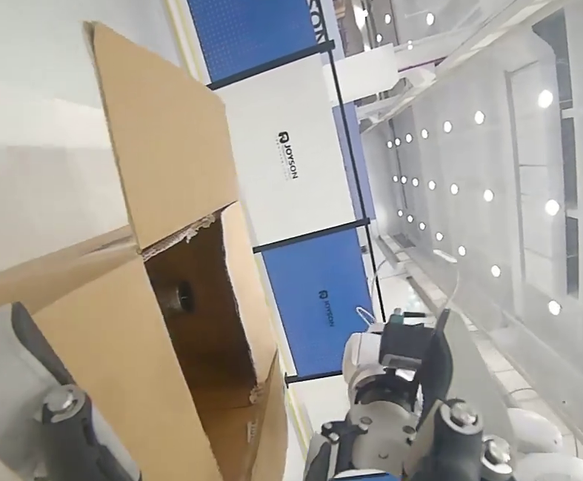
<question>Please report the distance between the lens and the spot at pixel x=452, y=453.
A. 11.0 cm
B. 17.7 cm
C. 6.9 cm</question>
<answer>C</answer>
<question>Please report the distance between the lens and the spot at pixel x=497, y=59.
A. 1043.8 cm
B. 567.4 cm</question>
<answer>B</answer>
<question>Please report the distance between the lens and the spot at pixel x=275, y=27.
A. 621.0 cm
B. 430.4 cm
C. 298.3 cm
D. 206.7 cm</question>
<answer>C</answer>
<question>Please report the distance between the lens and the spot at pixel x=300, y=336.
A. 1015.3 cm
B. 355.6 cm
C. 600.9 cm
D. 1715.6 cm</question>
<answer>B</answer>
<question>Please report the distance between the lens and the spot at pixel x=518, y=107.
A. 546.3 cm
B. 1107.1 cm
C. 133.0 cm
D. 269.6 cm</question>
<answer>A</answer>
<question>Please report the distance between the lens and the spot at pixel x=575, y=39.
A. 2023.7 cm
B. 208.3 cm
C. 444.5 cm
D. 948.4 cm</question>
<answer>C</answer>
